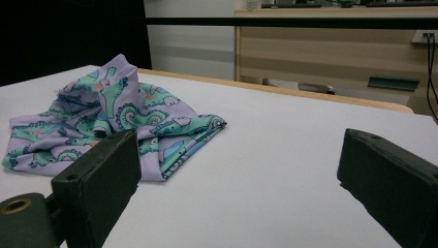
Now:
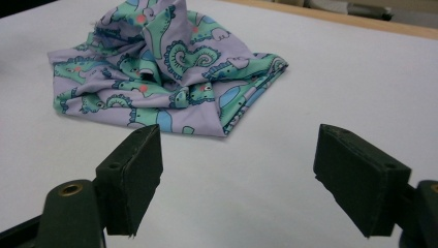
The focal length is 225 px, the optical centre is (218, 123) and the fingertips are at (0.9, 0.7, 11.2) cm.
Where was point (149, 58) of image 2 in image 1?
[103, 118]
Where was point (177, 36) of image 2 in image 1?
[128, 100]
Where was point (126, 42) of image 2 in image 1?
[86, 107]
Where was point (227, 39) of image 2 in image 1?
[177, 105]
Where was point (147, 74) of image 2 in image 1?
[100, 132]
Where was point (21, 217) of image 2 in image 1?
out of view
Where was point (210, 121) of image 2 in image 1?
[151, 167]
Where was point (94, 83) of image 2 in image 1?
[48, 139]
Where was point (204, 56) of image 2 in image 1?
[154, 117]
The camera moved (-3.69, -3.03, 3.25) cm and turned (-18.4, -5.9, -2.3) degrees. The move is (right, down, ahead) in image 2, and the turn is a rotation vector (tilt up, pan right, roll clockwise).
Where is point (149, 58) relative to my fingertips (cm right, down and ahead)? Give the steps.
Match in image 1: (103, 118)
Lens distortion: small
With the camera's turn undone = (103, 118) rotated by (18.4, 5.9, 2.3) degrees = (127, 40)
Parallax in x = 127 - 149 = -22 px
Pixels from centre = 127 - 218 = -91 px
Depth = (focal length * move right - pixels from centre * move ahead) / parallax = (225 * (-3.69) - (-91) * 3.25) / (-22) = (-830.25 - (-295.75)) / (-22) = -534.5 / (-22) = 24.3 cm
Right of the camera = (x - centre x) * depth / focal length = (149 - 218) * 24.3 / 225 = -7.5 cm
Down from the camera = (y - centre y) * depth / focal length = (58 - 123) * 24.3 / 225 = -7.0 cm
From the fingertips = (right, down, depth) - fingertips = (-7.5, -7.0, 24.3) - (0.9, 0.7, 11.2) = (-8.4, -7.7, 13.1) cm
Between the fingers? no
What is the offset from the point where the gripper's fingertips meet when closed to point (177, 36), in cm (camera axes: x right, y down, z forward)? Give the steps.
Match in image 1: (128, 100)
Lens distortion: small
With the camera's turn undone = (128, 100) rotated by (18.4, 5.9, 2.3) degrees = (150, 21)
Parallax in x = 150 - 177 = -27 px
Pixels from centre = 150 - 218 = -68 px
Depth = (focal length * move right - pixels from centre * move ahead) / parallax = (225 * (-3.69) - (-68) * 3.25) / (-27) = (-830.25 - (-221)) / (-27) = -609.25 / (-27) = 22.6 cm
Right of the camera = (x - centre x) * depth / focal length = (177 - 218) * 22.6 / 225 = -4.1 cm
Down from the camera = (y - centre y) * depth / focal length = (36 - 123) * 22.6 / 225 = -8.7 cm
From the fingertips = (right, down, depth) - fingertips = (-4.1, -8.7, 22.6) - (0.9, 0.7, 11.2) = (-5.0, -9.4, 11.4) cm
Between the fingers? no
